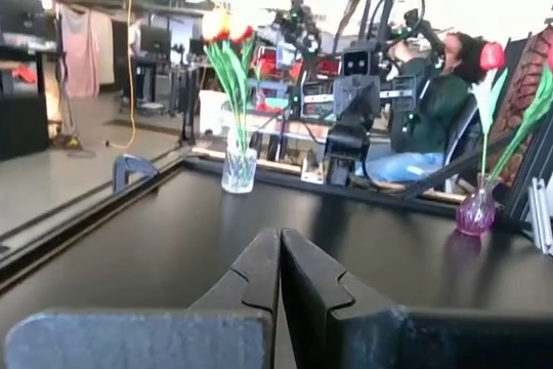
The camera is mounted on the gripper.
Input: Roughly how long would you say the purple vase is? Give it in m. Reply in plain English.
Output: Around 0.101 m long.
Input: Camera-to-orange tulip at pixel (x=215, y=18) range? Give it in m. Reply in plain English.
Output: Depth: 0.549 m.
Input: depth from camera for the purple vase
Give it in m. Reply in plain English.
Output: 0.597 m or so.
